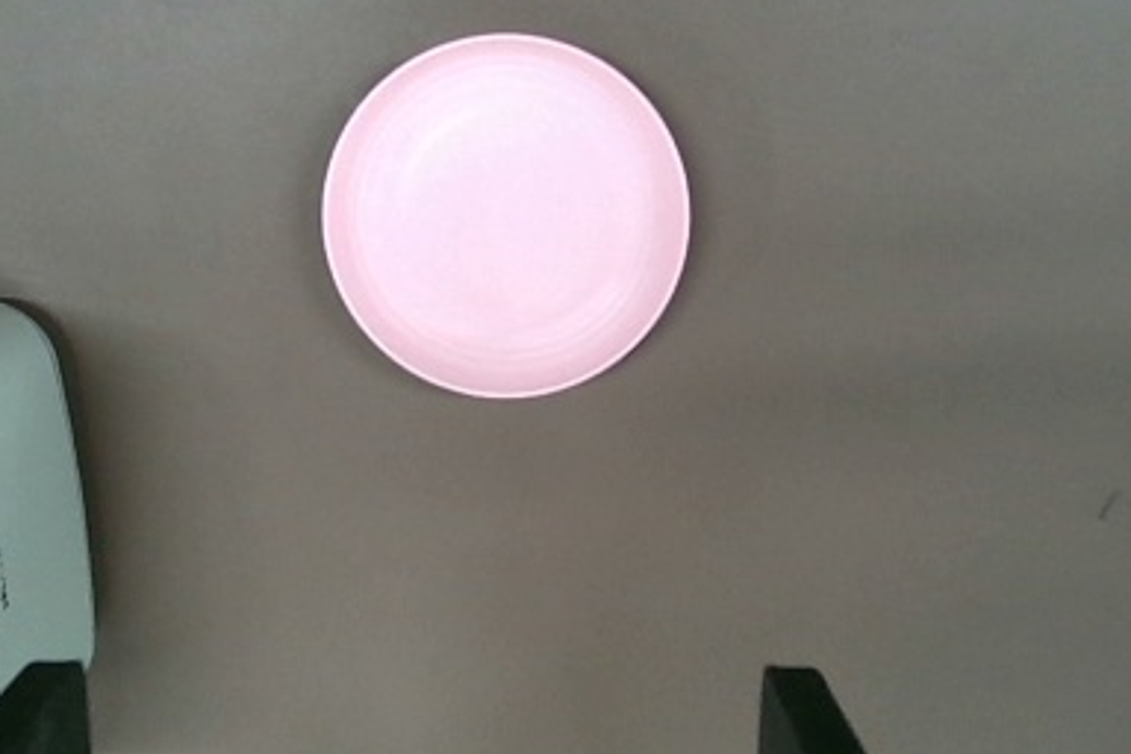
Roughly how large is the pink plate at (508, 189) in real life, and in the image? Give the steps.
Actual span ≈ 19.7 cm
Edge pixels: (325, 216), (687, 216)
Apparent span = 687 − 325 = 362 px
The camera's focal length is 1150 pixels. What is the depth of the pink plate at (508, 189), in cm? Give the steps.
Distance from the camera = focal length × actual span / apparent span = 1150 × 19.7 / 362 = 62.6 cm
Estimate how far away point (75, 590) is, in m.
0.65
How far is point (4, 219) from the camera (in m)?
0.65
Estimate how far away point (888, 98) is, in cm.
62.3
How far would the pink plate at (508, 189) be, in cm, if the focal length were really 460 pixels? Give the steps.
Distance from the camera = focal length × actual span / apparent span = 460 × 19.7 / 362 = 25.0 cm
